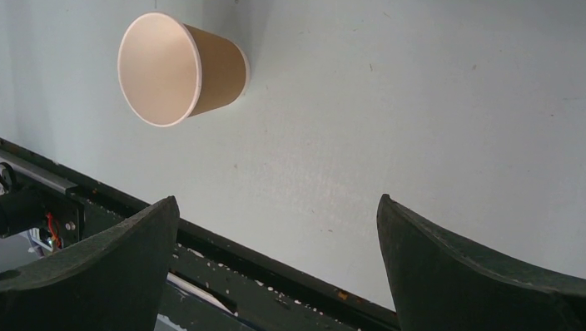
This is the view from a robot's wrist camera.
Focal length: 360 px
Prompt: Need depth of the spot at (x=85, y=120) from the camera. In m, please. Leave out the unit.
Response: 0.470

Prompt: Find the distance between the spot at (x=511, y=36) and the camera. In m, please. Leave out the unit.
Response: 0.252

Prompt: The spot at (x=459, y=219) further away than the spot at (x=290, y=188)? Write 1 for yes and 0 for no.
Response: 0

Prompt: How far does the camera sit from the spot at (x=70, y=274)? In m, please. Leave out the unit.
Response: 0.071

